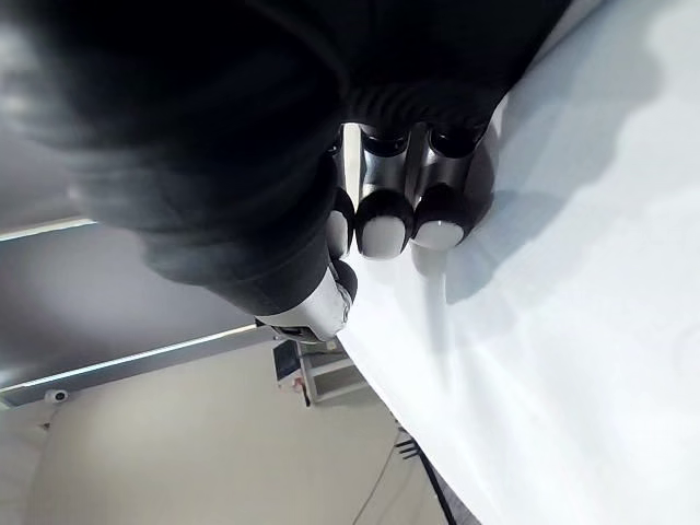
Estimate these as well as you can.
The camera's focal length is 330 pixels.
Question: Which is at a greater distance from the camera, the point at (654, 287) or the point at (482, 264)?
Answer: The point at (482, 264)

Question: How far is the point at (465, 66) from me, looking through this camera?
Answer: 74 millimetres

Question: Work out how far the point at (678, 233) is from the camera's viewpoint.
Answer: 79 millimetres

